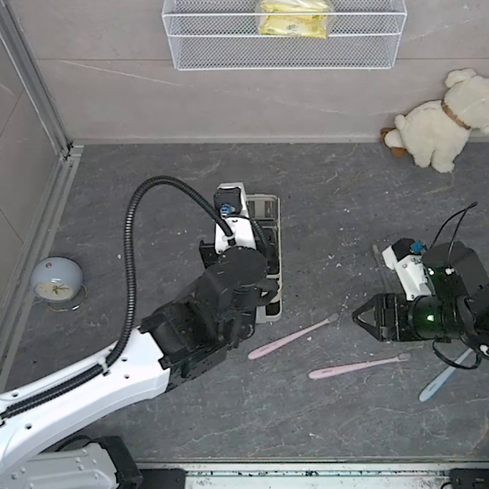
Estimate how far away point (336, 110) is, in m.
1.204
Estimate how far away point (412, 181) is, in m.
1.160
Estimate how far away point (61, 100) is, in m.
1.184
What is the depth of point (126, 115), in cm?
121.8
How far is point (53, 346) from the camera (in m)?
0.909
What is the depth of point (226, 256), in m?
0.547
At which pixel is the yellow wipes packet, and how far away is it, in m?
(286, 11), 0.890 m
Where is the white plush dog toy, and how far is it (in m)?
(430, 132), 1.119 m
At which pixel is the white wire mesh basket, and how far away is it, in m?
(256, 25), 0.896 m
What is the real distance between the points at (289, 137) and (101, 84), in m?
0.466
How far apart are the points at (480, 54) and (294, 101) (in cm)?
42.3
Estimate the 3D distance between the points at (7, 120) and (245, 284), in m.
0.777
